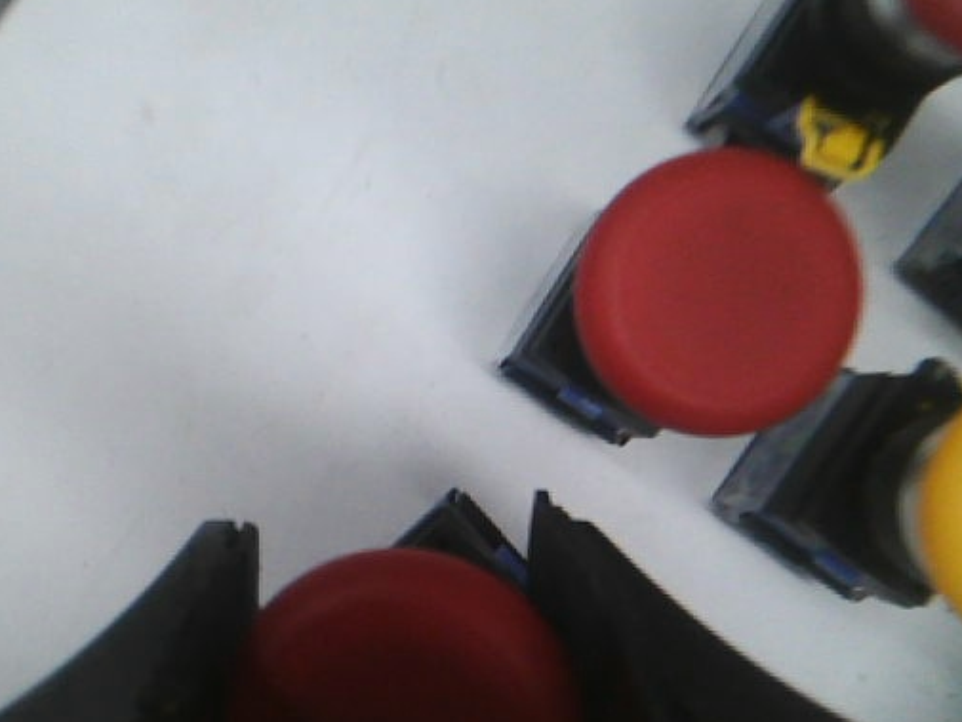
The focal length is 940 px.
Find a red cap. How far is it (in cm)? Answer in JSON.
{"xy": [717, 279], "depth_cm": 12.5}
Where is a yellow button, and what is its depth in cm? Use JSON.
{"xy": [957, 511], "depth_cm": 12.6}
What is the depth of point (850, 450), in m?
0.16
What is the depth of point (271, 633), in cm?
9.7
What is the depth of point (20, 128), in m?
0.20
